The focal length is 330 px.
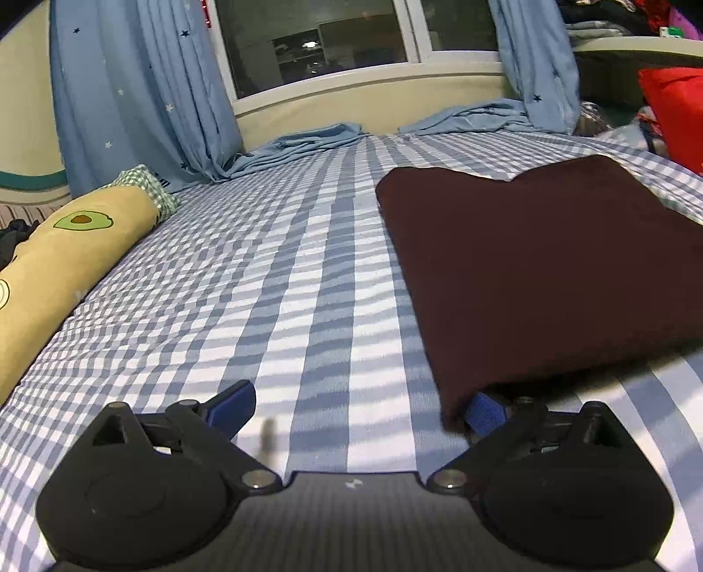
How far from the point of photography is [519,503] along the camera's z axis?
0.155 ft

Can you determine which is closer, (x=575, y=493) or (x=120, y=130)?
(x=575, y=493)

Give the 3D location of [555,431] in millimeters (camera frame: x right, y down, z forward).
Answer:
(60, 38, 80)

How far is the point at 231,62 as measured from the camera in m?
1.057

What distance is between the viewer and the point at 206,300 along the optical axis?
1.037 ft

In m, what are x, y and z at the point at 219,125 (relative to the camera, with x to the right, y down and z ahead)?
(-0.496, -0.656, 0.976)

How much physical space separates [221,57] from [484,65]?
1113 mm

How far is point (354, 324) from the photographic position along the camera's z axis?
234 mm

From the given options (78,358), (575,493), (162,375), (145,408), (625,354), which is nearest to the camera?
(575,493)

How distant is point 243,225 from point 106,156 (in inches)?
47.42

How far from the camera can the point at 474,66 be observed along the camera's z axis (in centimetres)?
100.0

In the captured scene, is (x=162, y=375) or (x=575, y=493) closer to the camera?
(x=575, y=493)

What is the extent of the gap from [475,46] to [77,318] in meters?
1.627

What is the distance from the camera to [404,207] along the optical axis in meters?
0.319

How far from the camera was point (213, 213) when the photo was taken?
649 millimetres

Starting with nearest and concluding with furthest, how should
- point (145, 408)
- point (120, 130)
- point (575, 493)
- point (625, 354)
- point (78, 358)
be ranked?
point (575, 493)
point (625, 354)
point (145, 408)
point (78, 358)
point (120, 130)

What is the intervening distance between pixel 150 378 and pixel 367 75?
1296 mm

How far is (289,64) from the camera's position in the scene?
3.584ft

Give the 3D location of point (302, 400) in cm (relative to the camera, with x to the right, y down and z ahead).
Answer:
(-3.1, 5.5, 18.4)

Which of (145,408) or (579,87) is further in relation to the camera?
(579,87)

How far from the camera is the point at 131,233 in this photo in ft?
1.980

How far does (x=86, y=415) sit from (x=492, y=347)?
1.008 feet

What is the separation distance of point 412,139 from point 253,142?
647mm
